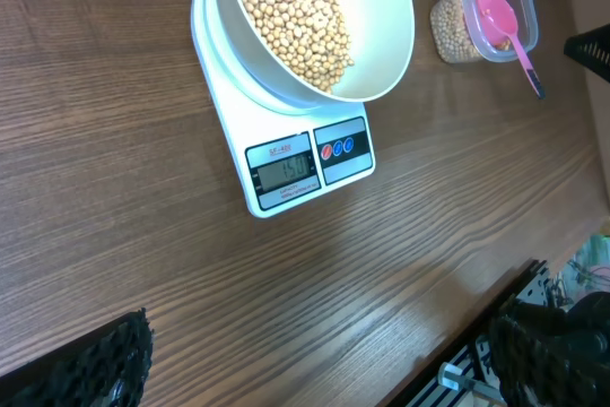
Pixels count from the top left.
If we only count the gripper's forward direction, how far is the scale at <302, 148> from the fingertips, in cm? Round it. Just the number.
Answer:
25
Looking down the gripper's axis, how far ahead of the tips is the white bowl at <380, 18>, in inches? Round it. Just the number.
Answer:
12
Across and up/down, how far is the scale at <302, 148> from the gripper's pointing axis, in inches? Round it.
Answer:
1 left; 1 down
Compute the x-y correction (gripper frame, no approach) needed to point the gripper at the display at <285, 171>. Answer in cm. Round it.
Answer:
4 left; 4 down
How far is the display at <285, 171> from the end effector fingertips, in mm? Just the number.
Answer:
240
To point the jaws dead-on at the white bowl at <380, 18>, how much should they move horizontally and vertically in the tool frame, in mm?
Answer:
45 right; 78 up
